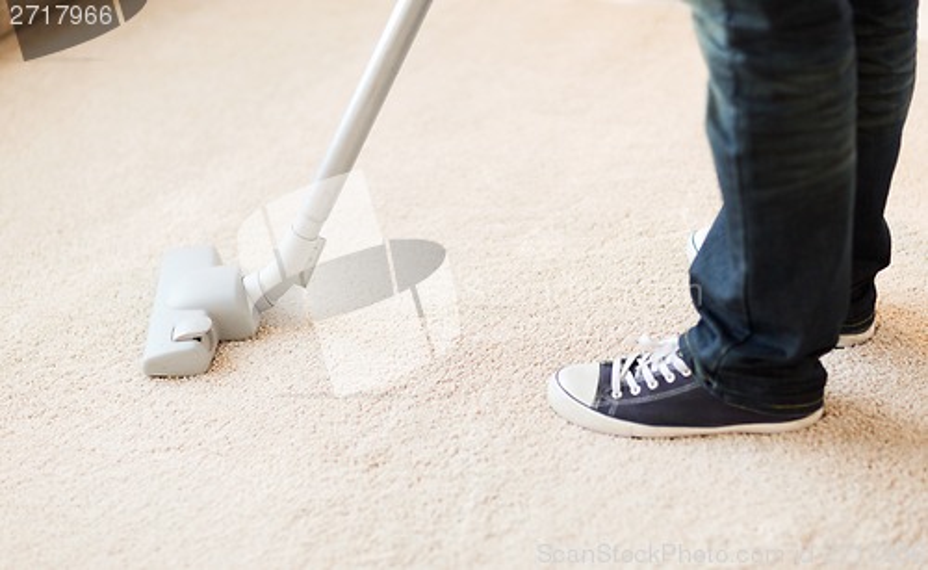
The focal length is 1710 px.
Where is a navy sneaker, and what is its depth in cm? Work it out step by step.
Location: (654, 400)
Edge pixels: (548, 383), (821, 416)
Span in pixels = √((821 - 548)² + (416 - 383)²) = 275 px
Physical span ≈ 28.4 cm
Distance from the camera = focal length × physical span / span in pixels = 1710 × 28.4 / 275 = 176.6 cm
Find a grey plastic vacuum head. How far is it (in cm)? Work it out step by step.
Location: (195, 312)
Edge pixels: (167, 375), (218, 255)
Span in pixels = √((218 - 167)² + (375 - 255)²) = 130 px
Physical span ≈ 14.8 cm
Distance from the camera = focal length × physical span / span in pixels = 1710 × 14.8 / 130 = 194.7 cm
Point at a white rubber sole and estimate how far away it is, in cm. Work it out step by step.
Location: (654, 431)
Edge pixels: (552, 407), (817, 420)
Span in pixels = √((817 - 552)² + (420 - 407)²) = 265 px
Physical span ≈ 27.7 cm
Distance from the camera = focal length × physical span / span in pixels = 1710 × 27.7 / 265 = 178.7 cm
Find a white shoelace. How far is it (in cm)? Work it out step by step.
Location: (648, 366)
Edge pixels: (613, 383), (676, 351)
Span in pixels = √((676 - 613)² + (383 - 351)²) = 71 px
Physical span ≈ 7.4 cm
Distance from the camera = focal length × physical span / span in pixels = 1710 × 7.4 / 71 = 178.2 cm
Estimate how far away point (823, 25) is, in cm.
149.8
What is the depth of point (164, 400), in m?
1.88
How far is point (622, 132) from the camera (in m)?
2.42
